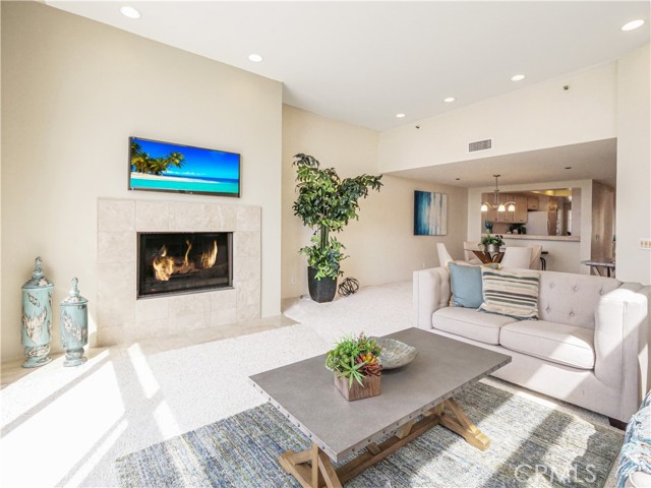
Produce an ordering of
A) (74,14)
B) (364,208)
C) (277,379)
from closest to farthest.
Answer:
1. (277,379)
2. (74,14)
3. (364,208)

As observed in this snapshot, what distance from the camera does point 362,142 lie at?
6.34 metres

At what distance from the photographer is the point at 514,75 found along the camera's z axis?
413cm

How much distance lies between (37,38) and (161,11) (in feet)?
3.56

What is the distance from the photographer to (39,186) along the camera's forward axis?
290cm

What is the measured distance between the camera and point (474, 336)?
2682 millimetres

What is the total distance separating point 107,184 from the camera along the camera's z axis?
10.6 ft

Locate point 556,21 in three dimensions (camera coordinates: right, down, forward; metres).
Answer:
(2.14, -2.06, 3.05)

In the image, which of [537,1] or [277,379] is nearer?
[277,379]

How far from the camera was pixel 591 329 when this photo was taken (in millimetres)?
2447

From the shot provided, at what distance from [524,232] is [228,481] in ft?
32.6

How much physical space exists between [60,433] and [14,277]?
65.7 inches

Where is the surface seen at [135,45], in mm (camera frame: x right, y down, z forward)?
(-1920, -2013, 3334)

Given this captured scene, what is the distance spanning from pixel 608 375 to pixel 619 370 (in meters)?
0.07

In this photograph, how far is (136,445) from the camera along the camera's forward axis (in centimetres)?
177

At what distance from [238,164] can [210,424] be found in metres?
2.90

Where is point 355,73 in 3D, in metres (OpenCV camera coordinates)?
(0.38, -2.13, 4.12)

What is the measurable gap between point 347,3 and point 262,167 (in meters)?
2.04

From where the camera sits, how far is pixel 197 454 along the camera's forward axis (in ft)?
5.56

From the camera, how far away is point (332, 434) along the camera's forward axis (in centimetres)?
120

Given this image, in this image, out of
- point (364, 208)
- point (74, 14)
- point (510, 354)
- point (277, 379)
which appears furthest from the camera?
point (364, 208)

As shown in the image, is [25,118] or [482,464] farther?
[25,118]

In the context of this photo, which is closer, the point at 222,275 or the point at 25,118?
the point at 25,118
